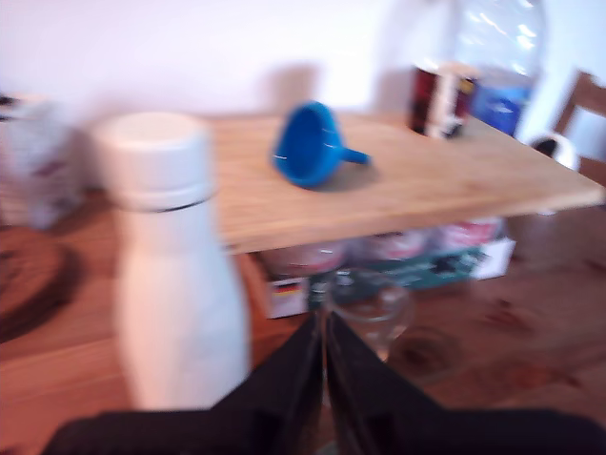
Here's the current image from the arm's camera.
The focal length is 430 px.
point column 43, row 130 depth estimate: 56.3 centimeters
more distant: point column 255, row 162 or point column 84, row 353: point column 255, row 162
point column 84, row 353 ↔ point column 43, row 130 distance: 31.1 centimeters
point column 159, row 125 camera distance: 19.6 centimeters
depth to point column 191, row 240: 21.2 centimeters
